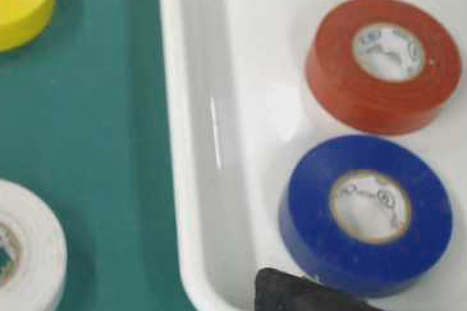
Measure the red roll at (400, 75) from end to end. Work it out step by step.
True span ≈ 6.9 cm
Opposite edges: (317, 33), (446, 98)
Span in the image = √((446 − 317)² + (98 − 33)²) = 144 px
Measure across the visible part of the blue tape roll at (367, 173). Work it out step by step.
True span ≈ 7.2 cm
Opposite edges: (288, 187), (447, 245)
Span in the image = √((447 − 288)² + (245 − 187)²) = 169 px
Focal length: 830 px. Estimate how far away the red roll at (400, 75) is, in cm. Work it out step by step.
Depth = focal length × true span ÷ span in the image = 830 × 6.9 ÷ 144 = 39.8 cm
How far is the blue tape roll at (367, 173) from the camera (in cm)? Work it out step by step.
Depth = focal length × true span ÷ span in the image = 830 × 7.2 ÷ 169 = 35.4 cm
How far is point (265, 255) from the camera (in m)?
0.373
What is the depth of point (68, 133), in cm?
39.5
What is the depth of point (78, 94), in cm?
40.5
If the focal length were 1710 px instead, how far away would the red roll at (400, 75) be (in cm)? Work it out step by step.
Depth = focal length × true span ÷ span in the image = 1710 × 6.9 ÷ 144 = 81.9 cm
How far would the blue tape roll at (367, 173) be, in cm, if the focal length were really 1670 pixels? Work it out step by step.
Depth = focal length × true span ÷ span in the image = 1670 × 7.2 ÷ 169 = 71.1 cm
